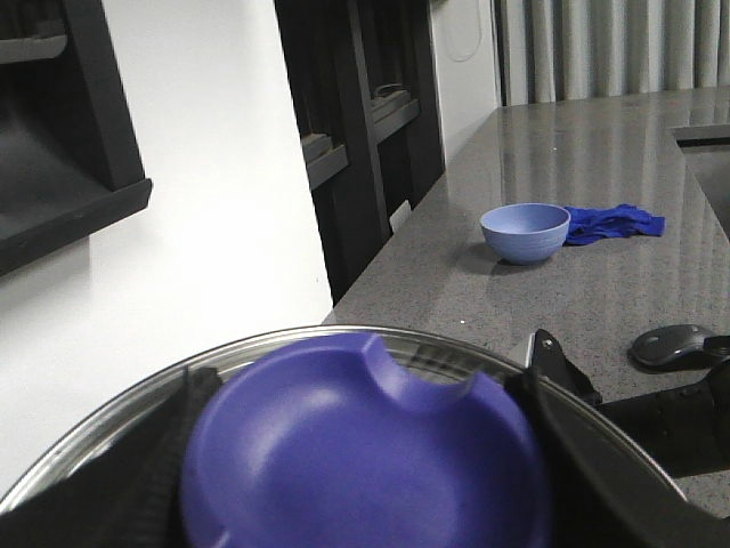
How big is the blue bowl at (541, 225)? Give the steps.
True size ≈ 13.1 cm
Edge pixels: (484, 234), (567, 234)
Apparent size = 567 - 484 = 83 px
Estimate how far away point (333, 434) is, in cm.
9.1
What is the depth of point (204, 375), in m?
0.101
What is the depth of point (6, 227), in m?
0.345
